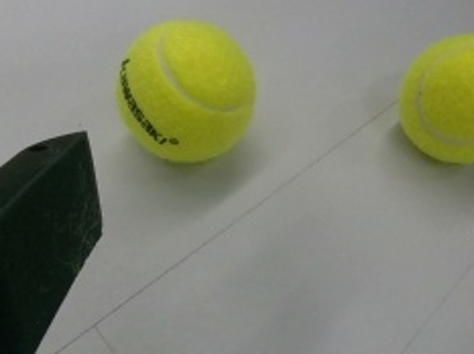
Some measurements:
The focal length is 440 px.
A gripper closing on the tennis ball @ [184, 94] needs an opening of about 6.2 cm.
Relative to the camera, the tennis ball @ [184, 94] sits at a depth of 18.3 cm.
